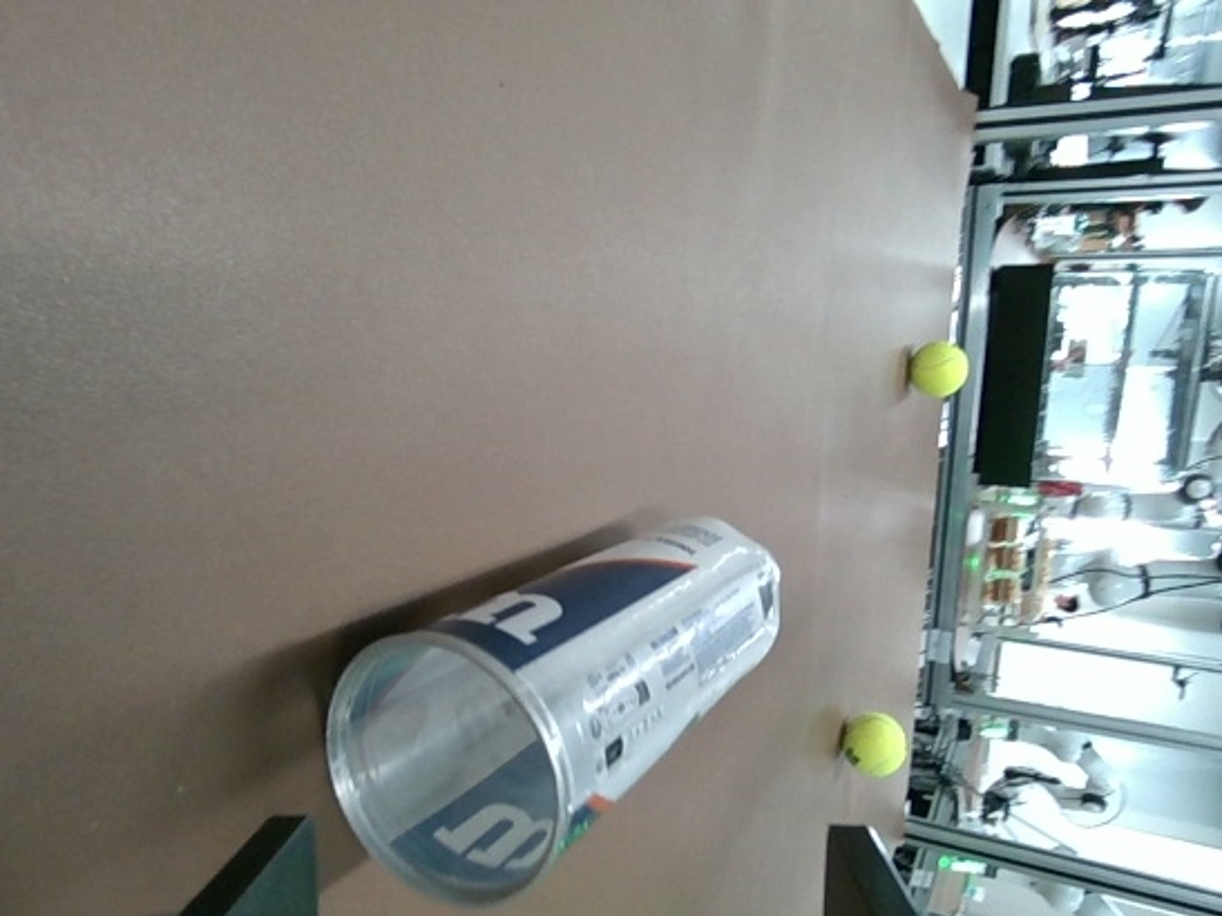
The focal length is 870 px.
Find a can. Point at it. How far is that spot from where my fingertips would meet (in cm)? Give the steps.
Where the fingertips would meet: pixel (571, 873), depth ~ 16.4 cm
Can: pixel (575, 693), depth ~ 23.6 cm
Ahead = object depth - fingertip depth = 23.6 - 16.4 = 7.2 cm
Right of the fingertips ~ -0.3 cm
Down from the fingertips ~ -2.2 cm
Straight-line distance = sqrt(ahead**2 + right**2 + down**2) = sqrt(7.2**2 + (-0.3)**2 + (-2.2)**2) = 7.5 cm
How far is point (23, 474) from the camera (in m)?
0.16
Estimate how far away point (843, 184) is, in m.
0.68
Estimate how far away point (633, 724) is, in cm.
25.5
